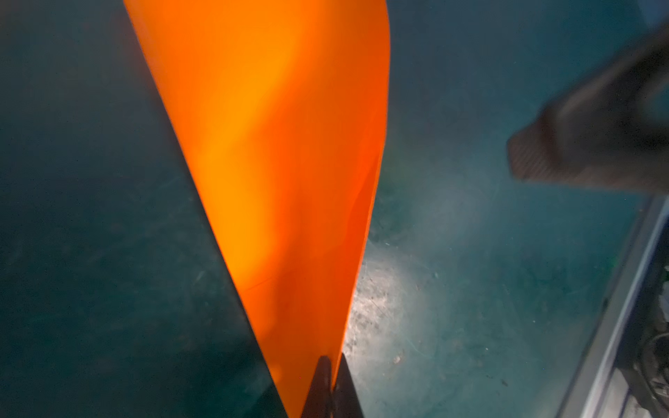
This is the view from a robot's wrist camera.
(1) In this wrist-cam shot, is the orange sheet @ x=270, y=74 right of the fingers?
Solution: Nope.
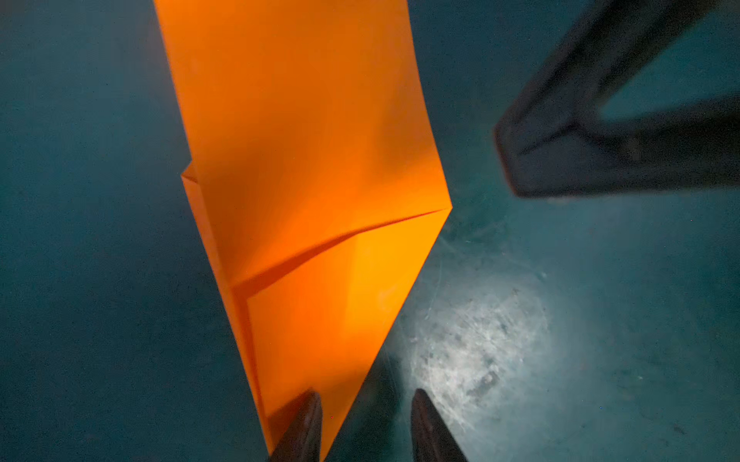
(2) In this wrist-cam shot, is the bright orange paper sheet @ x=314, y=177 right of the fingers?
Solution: Nope.
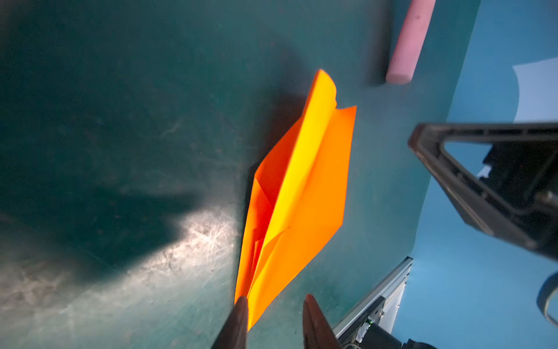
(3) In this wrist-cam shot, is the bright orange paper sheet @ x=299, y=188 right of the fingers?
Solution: Yep.
